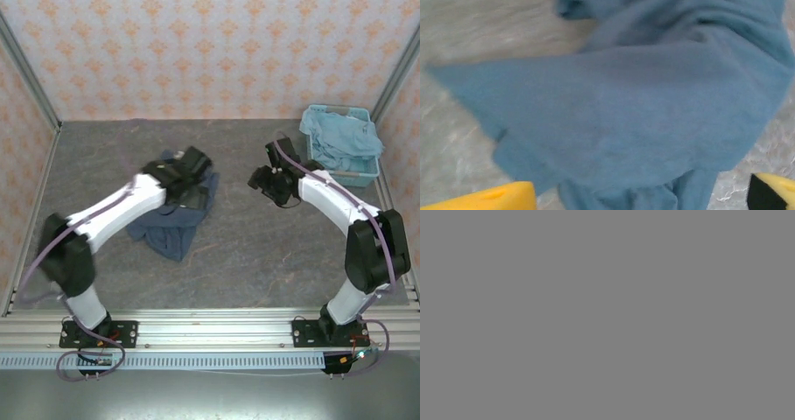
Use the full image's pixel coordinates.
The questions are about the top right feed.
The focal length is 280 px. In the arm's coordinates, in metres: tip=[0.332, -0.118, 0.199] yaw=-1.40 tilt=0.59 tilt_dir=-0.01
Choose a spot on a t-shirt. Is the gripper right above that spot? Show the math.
T-shirt: at (662, 83)
Going straight down, the gripper lands at: (623, 150)
Gap right in the picture ≈ 0.029 m
Gap up in the picture ≈ 0.049 m
Picture right, in the arm's axes = (cos(yaw), sin(yaw)) = (cos(-1.40), sin(-1.40)) = (0.170, -0.985)
Picture up, in the arm's axes = (-sin(yaw), cos(yaw)) = (0.985, 0.170)
Move = gap right · picture right + gap up · picture up = 0.029 · (0.170, -0.985) + 0.049 · (0.985, 0.170) = (0.053, -0.020) m
Target = tip + move = (0.332, -0.118) + (0.053, -0.020) = (0.385, -0.138) m
Distance to move = √(0.053² + (-0.020)²) = 0.057 m
Lined up (within 0.02 m)? 0.057 ≥ 0.02, so no
